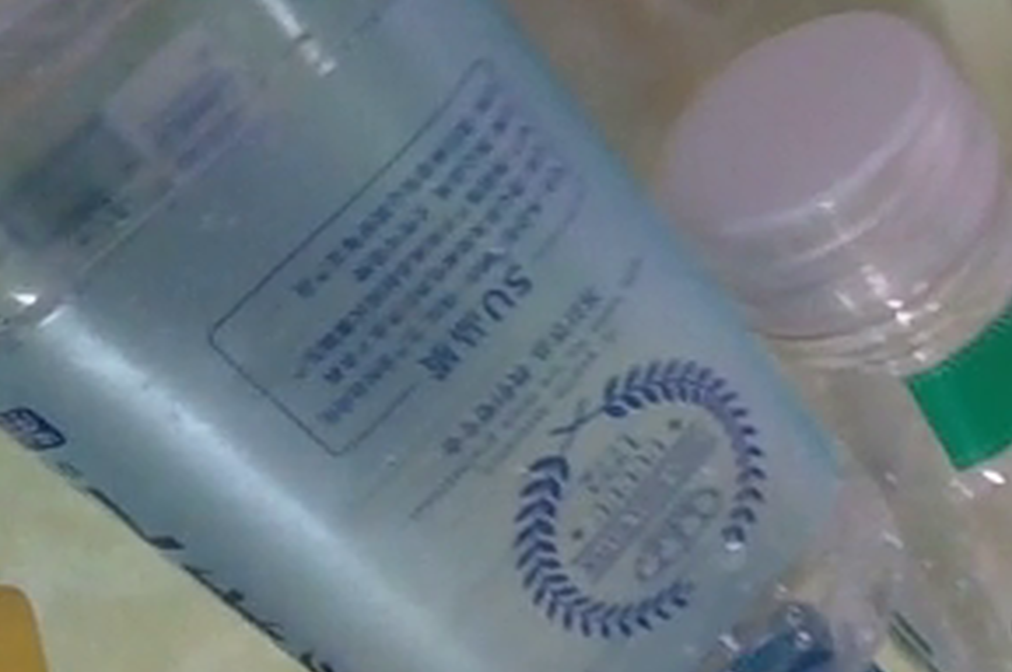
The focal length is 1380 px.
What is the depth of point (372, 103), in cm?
11.2
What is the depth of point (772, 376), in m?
0.147
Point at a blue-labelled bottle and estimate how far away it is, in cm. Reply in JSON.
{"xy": [197, 166], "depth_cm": 10.6}
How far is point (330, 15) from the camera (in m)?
0.110
